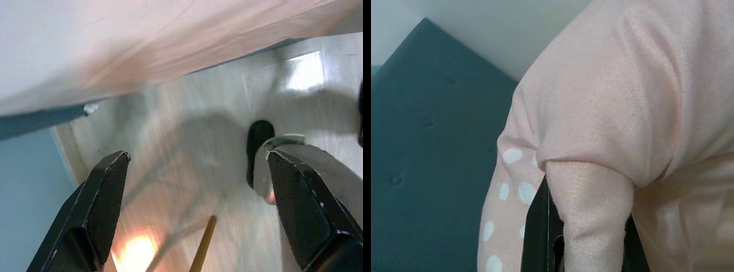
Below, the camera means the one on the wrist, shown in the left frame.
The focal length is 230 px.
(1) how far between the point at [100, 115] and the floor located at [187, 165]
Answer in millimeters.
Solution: about 308 millimeters
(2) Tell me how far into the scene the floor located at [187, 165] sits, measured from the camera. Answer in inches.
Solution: about 27.3 inches
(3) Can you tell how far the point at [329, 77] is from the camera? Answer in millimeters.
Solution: about 573 millimeters
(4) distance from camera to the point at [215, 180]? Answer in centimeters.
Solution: about 68.7 centimeters
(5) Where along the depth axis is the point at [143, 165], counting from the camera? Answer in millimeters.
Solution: about 722 millimeters
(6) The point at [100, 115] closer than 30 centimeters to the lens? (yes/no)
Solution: no
